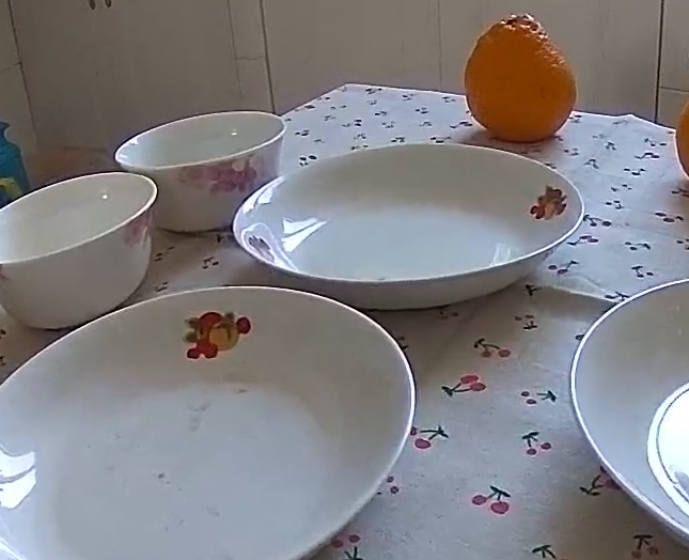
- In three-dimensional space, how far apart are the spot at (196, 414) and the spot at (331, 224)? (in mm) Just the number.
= 176
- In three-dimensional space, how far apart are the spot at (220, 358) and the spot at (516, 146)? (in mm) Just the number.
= 315
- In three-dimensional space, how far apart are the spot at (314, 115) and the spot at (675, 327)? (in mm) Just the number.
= 437
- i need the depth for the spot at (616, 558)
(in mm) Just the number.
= 238
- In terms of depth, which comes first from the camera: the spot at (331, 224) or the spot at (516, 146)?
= spot at (331, 224)
